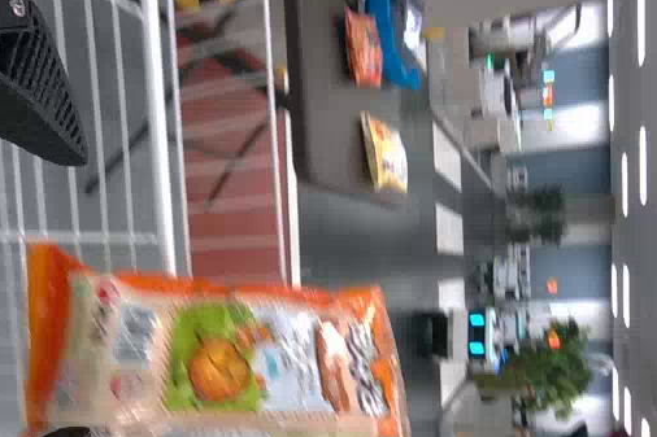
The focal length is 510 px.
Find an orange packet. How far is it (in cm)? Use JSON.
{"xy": [362, 48], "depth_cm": 123.3}
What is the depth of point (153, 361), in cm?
25.5
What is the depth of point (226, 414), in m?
0.26
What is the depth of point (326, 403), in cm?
27.8
